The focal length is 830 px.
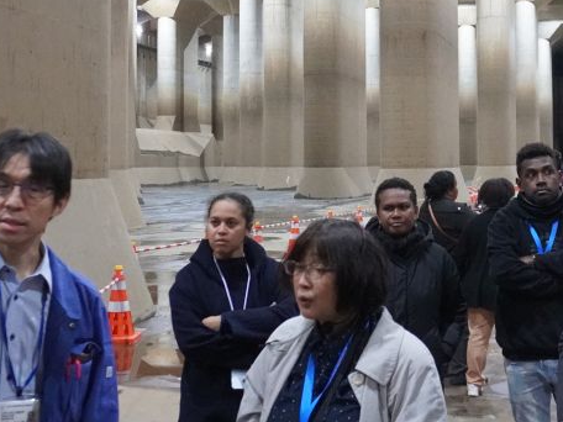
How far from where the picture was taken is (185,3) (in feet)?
165

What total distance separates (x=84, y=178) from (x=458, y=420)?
4.34 metres

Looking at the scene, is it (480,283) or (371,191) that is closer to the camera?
(480,283)

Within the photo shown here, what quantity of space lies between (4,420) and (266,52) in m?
32.5

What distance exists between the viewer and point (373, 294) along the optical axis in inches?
99.9

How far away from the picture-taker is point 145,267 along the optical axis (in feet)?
41.2

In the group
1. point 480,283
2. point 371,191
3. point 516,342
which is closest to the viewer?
point 516,342

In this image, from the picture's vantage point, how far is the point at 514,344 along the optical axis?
4.13 meters

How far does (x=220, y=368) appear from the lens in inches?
131

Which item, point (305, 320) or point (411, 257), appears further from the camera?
point (411, 257)

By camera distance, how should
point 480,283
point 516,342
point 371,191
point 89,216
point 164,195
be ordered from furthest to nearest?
point 164,195 → point 371,191 → point 89,216 → point 480,283 → point 516,342

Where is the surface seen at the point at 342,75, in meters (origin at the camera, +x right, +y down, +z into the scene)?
(2.03, -4.46, 26.92)

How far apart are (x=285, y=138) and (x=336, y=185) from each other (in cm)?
790

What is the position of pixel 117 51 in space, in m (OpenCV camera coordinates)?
(-3.30, -3.26, 16.91)

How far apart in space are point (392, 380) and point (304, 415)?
0.28 metres

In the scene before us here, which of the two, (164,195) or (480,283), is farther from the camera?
(164,195)

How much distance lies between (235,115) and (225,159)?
453cm

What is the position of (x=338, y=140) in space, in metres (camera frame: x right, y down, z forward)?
(1.89, -2.32, 26.76)

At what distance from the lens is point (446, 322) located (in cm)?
464

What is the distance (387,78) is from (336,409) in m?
18.4

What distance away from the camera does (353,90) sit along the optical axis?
27.4 metres

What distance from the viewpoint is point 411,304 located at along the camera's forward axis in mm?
4405

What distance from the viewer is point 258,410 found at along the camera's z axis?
262cm
